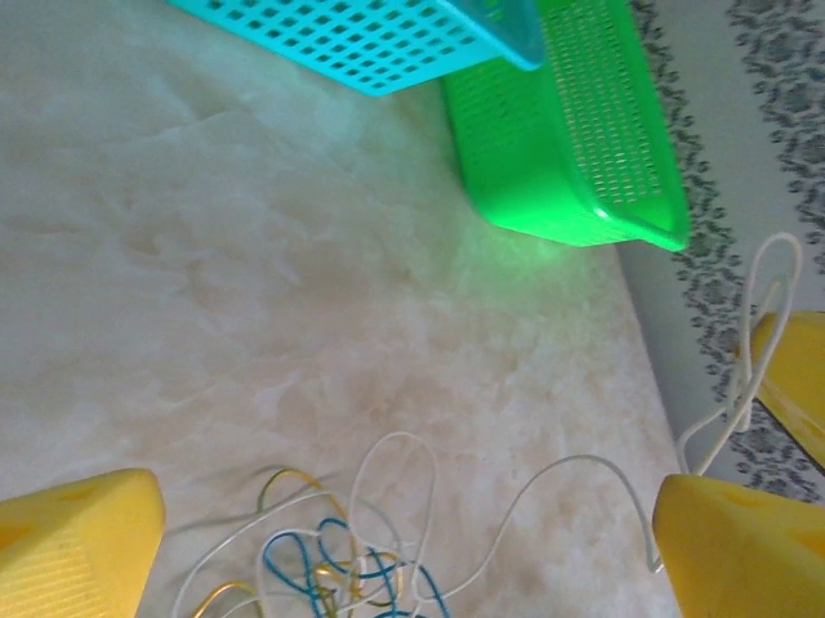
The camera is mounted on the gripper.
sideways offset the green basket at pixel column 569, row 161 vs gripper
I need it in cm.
right by 9

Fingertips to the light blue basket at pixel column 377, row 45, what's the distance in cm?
25

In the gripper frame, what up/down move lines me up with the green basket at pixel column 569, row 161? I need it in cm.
up by 2

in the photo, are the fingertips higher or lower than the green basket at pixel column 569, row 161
lower

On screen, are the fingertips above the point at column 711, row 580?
yes

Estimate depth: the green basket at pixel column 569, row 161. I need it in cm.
30

